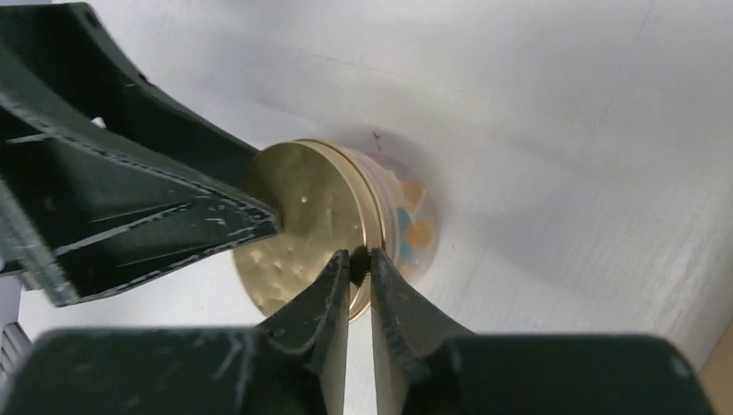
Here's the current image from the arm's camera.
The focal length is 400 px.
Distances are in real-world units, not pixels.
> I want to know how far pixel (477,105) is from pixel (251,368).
18.2 centimeters.
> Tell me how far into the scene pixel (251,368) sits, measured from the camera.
3.4 centimeters.
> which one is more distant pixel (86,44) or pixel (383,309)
Pixel (86,44).
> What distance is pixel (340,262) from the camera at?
12.6 centimeters.
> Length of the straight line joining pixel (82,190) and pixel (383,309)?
12.3 centimeters.
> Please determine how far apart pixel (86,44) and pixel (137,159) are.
7.3 centimeters.
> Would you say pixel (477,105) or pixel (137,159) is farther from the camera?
Pixel (477,105).
